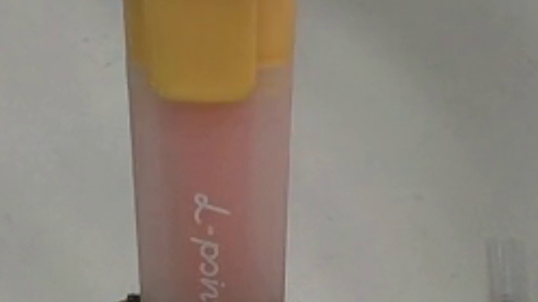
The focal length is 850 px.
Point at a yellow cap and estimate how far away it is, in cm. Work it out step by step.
Position in the image: (210, 9)
Edges: (126, 10), (294, 10)
Span in the image = 294 − 126 = 168 px
Real span ≈ 2.2 cm
Depth = focal length × real span ÷ span in the image = 850 × 2.2 ÷ 168 = 11.1 cm
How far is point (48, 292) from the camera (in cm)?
44.2
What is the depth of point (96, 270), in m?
0.439
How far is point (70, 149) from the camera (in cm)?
46.5
